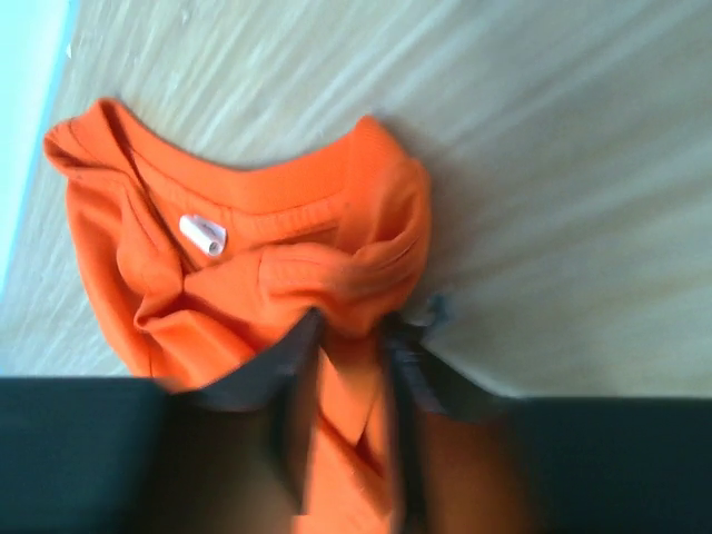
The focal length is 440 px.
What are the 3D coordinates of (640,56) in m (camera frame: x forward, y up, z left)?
(0.089, 0.043, -0.058)

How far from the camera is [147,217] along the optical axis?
0.212 m

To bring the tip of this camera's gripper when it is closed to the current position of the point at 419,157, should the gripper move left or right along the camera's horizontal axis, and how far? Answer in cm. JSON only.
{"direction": "right", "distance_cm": 2.1}

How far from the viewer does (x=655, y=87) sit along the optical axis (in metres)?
0.089

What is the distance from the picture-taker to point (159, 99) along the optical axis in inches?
7.96

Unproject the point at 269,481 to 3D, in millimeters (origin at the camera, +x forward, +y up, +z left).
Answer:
(66, -33, 13)

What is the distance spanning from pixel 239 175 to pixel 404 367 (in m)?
0.112

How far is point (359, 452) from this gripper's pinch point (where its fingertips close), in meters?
0.049

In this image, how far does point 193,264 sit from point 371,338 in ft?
0.350

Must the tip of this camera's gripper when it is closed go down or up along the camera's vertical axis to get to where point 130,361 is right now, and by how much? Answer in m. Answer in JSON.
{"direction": "down", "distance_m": 0.033}

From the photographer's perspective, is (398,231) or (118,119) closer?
(398,231)

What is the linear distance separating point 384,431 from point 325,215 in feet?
0.248

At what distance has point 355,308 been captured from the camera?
135 mm

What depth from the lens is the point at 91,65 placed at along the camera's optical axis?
234 millimetres

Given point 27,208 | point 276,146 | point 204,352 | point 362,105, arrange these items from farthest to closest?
point 27,208 > point 204,352 > point 276,146 > point 362,105

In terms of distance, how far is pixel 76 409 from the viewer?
0.033 meters

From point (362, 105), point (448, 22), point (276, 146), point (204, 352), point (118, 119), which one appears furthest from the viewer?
point (118, 119)

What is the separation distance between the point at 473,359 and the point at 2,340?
0.773 m

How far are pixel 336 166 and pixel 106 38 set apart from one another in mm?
164

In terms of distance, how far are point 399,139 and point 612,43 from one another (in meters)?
0.057

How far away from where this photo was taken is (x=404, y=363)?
9.7 centimetres

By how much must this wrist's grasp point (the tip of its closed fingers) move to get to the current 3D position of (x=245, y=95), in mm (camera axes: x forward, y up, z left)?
(16, 83, 40)

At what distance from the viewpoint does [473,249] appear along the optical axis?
0.125m

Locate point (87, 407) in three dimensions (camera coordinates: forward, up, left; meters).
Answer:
(0.033, -0.011, 0.021)

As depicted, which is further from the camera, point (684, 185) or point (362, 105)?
point (362, 105)

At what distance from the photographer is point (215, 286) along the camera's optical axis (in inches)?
7.38
